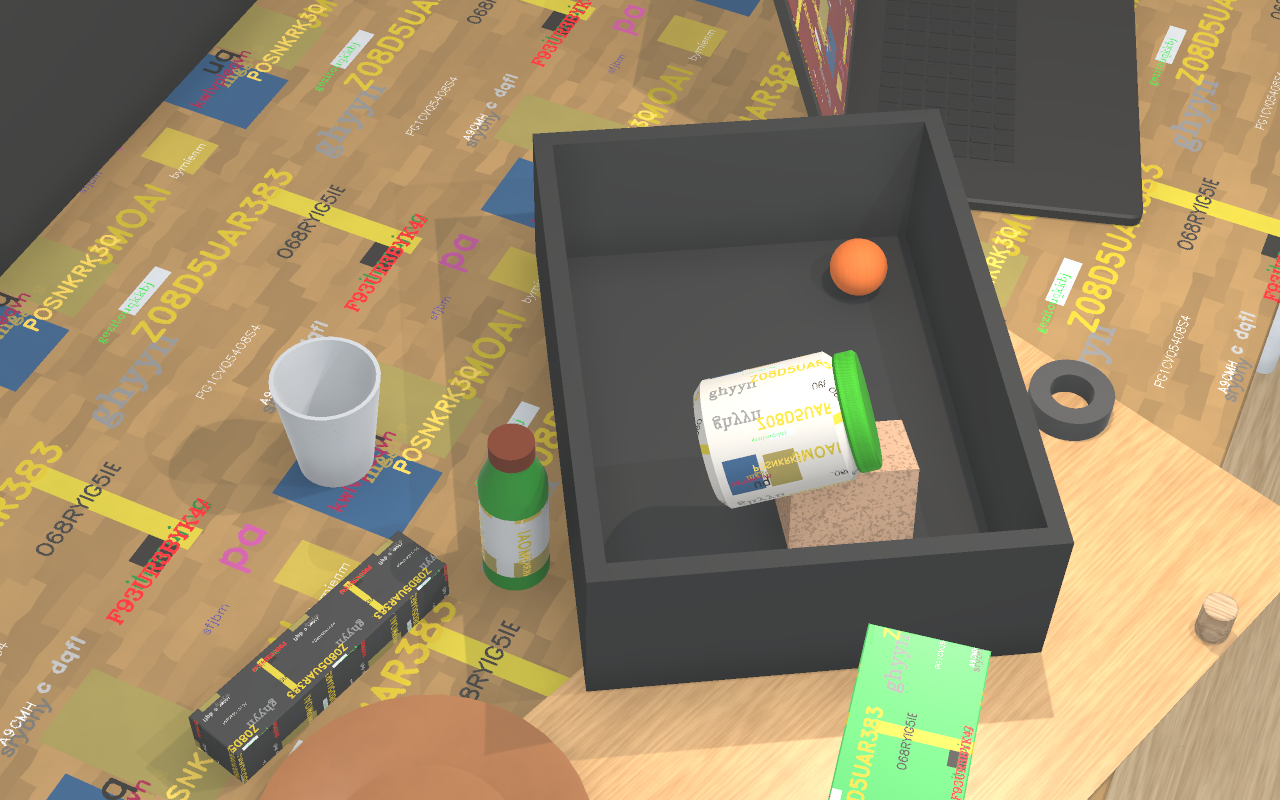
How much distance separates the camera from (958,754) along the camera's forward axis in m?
1.027

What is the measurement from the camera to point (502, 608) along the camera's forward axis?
1.368m

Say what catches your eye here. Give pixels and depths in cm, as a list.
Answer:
- jar (786,428): 127.5 cm
- cup (327,392): 143.6 cm

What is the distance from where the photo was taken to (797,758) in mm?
1295

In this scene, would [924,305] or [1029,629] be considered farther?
[924,305]

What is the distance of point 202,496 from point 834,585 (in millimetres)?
453

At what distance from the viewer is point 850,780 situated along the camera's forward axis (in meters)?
1.016

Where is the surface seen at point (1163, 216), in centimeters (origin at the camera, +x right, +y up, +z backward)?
(41.3, 14.5, -162.5)

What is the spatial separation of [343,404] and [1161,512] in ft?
1.886

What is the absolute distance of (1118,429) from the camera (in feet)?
4.845

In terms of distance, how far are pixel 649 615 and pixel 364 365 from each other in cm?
28.6

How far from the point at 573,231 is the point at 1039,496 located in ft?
1.456

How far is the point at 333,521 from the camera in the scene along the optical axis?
1412 millimetres

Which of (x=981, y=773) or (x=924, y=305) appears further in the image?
(x=924, y=305)

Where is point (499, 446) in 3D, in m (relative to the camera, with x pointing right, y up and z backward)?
(-0.088, -0.029, -1.291)

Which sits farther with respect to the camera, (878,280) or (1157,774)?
(1157,774)

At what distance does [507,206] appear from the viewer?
161.6 centimetres

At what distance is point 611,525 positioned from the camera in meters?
1.407
